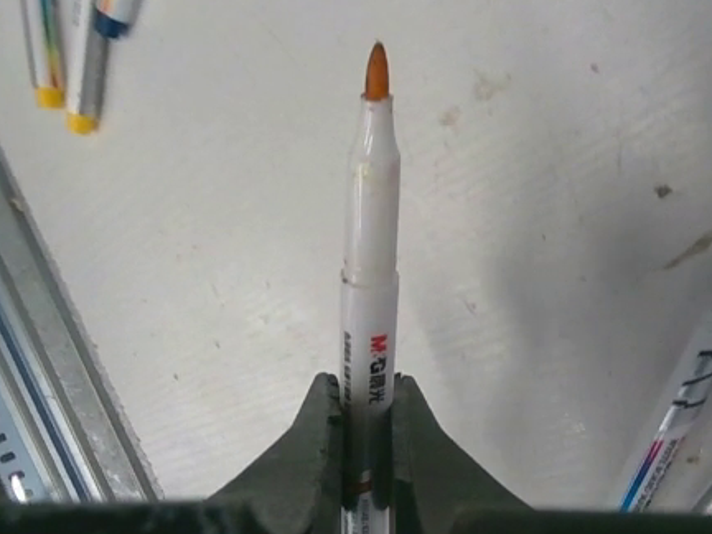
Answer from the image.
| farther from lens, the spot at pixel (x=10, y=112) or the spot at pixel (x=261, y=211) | The spot at pixel (x=10, y=112) |
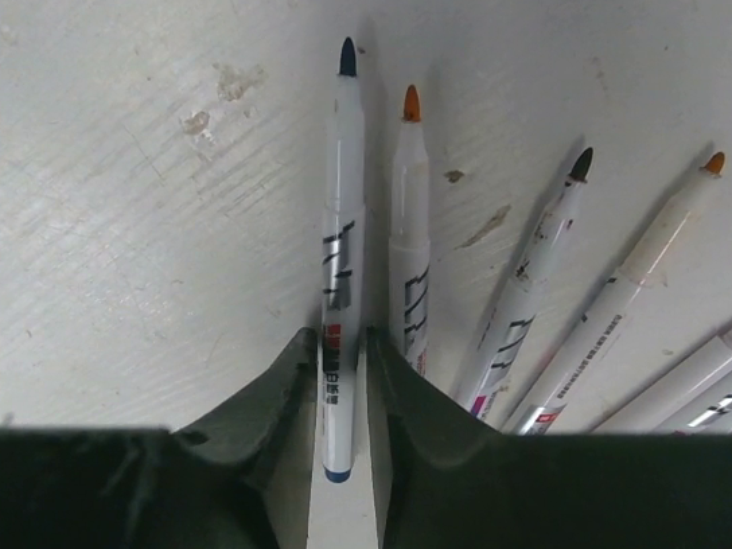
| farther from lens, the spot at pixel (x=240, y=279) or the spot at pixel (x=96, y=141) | The spot at pixel (x=240, y=279) |
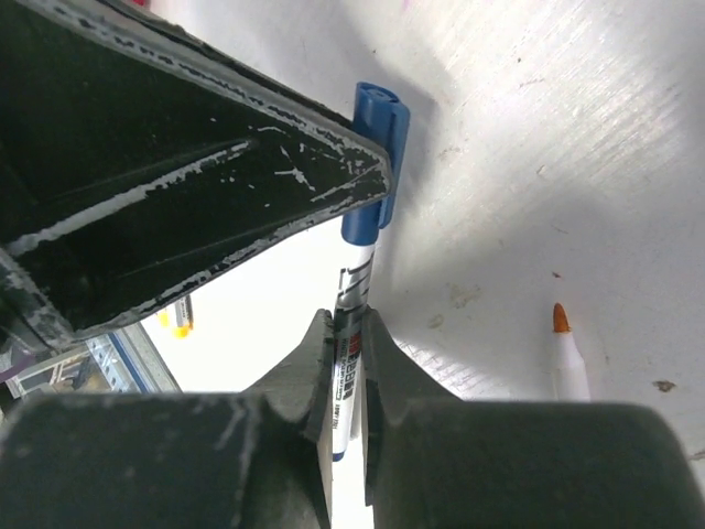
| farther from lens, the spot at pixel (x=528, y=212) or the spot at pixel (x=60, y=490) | The spot at pixel (x=528, y=212) |
